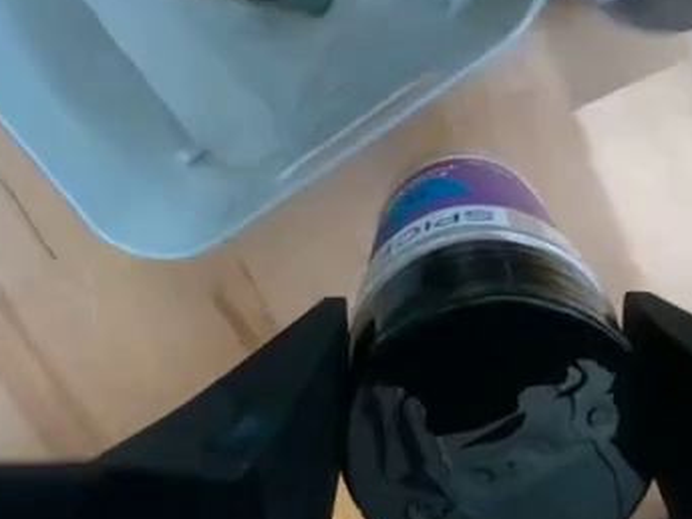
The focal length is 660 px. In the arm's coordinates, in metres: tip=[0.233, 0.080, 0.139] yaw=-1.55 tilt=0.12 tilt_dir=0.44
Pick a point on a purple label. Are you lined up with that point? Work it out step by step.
Purple label: pixel (463, 180)
Where the gripper would land: (479, 330)
Error right in the image ≈ -0.002 m
Error up in the image ≈ 0.019 m
Image right, in the arm's axes = (cos(yaw), sin(yaw)) = (cos(-1.55), sin(-1.55)) = (0.021, -1.000)
Image up, in the arm's axes = (-sin(yaw), cos(yaw)) = (1.000, 0.021)
Move = error right · image right + error up · image up = -0.002 · (0.021, -1.000) + 0.019 · (1.000, 0.021) = (0.019, 0.002) m
Target = tip + move = (0.233, 0.080) + (0.019, 0.002) = (0.252, 0.082) m
Length of the move = √(0.019² + 0.002²) = 0.019 m
Lined up (within 0.02 m)? 0.019 < 0.02, so yes
